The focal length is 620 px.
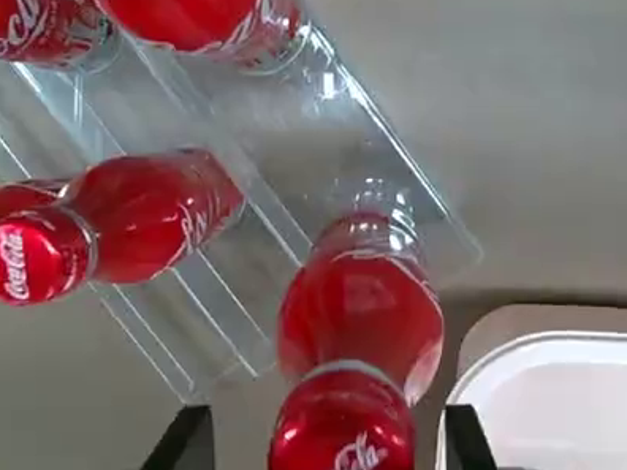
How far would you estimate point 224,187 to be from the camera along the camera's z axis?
0.334 metres

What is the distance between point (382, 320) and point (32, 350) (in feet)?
1.347

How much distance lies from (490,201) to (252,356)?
0.693ft

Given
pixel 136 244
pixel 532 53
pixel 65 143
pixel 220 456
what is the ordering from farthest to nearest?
pixel 220 456 > pixel 65 143 > pixel 532 53 > pixel 136 244

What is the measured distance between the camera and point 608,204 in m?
0.415

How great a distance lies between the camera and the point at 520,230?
42.7cm

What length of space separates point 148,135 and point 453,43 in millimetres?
226

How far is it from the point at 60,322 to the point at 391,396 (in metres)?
0.421

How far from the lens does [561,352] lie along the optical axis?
0.975 feet

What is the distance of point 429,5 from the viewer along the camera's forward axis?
40.5cm

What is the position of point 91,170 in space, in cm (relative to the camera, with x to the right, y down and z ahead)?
(-8.7, -2.6, 24.8)

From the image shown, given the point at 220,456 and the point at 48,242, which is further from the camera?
the point at 220,456

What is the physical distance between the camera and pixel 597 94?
40.1 cm

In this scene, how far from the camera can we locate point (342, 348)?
156mm

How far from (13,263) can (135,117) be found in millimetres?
283

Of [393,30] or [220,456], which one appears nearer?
[393,30]

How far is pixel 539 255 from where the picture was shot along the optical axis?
429mm

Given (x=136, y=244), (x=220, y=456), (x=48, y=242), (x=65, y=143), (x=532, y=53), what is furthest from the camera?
(x=220, y=456)

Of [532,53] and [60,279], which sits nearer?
[60,279]

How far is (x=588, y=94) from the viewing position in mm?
402

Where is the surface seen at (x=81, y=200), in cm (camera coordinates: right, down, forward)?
(-8.0, -1.2, 21.9)

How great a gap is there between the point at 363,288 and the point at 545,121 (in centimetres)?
29.5

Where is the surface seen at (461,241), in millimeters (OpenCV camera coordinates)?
(107, 5, 435)
